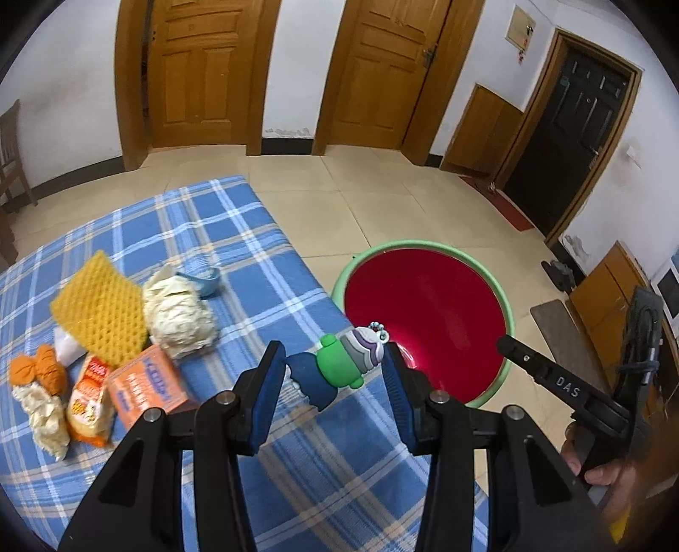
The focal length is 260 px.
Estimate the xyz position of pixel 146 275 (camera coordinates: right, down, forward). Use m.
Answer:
(-0.192, -0.005, 0.213)

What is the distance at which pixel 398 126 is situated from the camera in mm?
1932

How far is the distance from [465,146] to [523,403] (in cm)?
210.0

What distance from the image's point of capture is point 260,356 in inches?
7.56

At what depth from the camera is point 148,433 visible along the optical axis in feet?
0.163

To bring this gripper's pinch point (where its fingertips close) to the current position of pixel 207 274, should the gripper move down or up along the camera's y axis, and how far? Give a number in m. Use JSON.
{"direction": "up", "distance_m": 0.040}

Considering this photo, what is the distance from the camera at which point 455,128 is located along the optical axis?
1.771m

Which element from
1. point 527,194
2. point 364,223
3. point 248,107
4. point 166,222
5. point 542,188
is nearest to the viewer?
point 166,222

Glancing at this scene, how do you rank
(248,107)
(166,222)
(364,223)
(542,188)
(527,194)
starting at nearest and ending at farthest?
(166,222) → (364,223) → (248,107) → (542,188) → (527,194)

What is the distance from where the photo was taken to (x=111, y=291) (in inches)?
6.00

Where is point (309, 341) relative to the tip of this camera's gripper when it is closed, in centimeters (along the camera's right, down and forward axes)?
(-2.2, 1.5, 7.9)

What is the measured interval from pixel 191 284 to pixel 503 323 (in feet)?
1.182

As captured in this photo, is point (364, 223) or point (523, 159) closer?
point (364, 223)

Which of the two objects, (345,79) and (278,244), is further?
(345,79)

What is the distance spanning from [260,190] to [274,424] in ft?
4.376

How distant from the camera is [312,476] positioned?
14.1 cm

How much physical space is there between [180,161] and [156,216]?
1564 millimetres

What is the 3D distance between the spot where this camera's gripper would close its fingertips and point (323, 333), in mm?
87

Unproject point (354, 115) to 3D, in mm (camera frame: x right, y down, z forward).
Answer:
(146, -1285, 1737)

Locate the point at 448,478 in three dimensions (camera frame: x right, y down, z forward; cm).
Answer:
(2.5, 4.4, 4.2)

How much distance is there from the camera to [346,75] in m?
1.439

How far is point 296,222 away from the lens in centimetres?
118.1

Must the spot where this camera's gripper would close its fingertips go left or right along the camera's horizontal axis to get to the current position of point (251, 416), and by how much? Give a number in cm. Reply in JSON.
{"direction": "left", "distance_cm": 2.5}

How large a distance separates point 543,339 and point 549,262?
91.6 cm

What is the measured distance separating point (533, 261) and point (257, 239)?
6.348 feet

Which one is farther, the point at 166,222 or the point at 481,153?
the point at 481,153

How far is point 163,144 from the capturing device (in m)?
1.452
